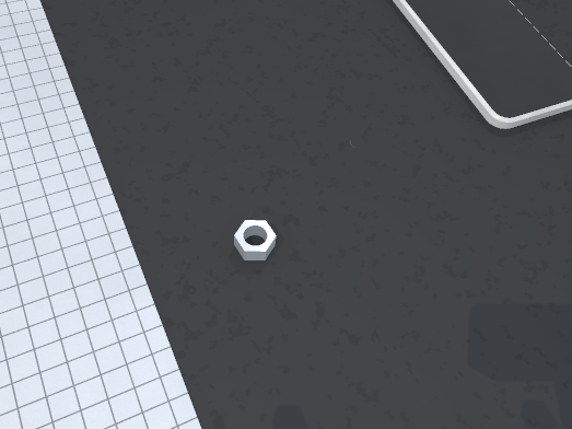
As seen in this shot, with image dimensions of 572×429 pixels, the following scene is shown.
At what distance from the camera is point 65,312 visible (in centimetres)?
23.0

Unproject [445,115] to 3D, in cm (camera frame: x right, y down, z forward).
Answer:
(8.9, -5.5, 30.9)

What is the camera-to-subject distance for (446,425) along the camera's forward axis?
0.216 meters

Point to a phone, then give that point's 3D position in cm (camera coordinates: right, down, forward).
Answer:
[483,42], at (11.9, -10.3, 33.3)

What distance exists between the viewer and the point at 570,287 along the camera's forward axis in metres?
0.255

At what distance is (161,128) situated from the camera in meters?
0.288

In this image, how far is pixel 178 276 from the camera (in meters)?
0.243

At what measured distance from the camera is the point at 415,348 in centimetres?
23.3

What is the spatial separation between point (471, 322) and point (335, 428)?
77 millimetres

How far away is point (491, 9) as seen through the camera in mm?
352

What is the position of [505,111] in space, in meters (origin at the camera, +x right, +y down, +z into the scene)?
(0.120, -0.057, 0.303)

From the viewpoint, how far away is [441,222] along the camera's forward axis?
269 mm

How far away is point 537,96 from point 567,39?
0.074 m

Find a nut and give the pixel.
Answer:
(255, 230)

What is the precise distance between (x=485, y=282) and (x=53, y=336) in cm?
18.6
